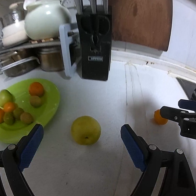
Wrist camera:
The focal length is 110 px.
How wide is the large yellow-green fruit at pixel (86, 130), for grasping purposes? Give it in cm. 4.9 cm
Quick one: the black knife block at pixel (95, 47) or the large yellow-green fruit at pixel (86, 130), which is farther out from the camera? The black knife block
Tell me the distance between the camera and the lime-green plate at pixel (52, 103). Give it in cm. 24.0 cm
